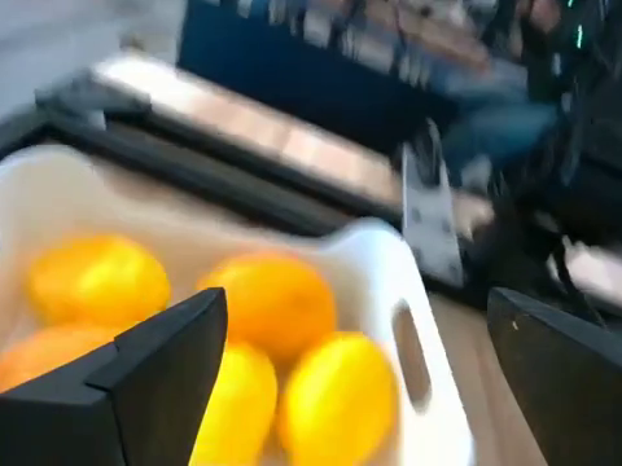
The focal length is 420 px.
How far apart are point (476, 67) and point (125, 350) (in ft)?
4.364

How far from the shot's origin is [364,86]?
124.8 centimetres

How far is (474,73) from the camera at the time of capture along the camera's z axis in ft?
3.957

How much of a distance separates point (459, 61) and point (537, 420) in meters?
1.284

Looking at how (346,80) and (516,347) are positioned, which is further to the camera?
(346,80)

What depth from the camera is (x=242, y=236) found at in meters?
0.227

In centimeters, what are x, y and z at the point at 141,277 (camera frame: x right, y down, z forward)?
(-7.7, 2.1, 19.4)

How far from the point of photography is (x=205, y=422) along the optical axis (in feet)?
0.514

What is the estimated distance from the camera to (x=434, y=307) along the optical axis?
12.76 inches

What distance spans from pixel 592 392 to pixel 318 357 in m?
0.141

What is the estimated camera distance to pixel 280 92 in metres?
1.289

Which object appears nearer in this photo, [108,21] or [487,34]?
[487,34]

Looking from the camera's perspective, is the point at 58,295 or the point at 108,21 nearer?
the point at 58,295

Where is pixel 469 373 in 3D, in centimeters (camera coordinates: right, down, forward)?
(11.0, 9.8, 28.6)

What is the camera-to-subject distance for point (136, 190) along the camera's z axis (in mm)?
308

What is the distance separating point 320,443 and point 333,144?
346 mm

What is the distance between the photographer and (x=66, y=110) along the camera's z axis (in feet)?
1.057

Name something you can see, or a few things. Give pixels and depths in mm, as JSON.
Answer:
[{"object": "yellow-orange fruits", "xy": [276, 300], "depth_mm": 207}]
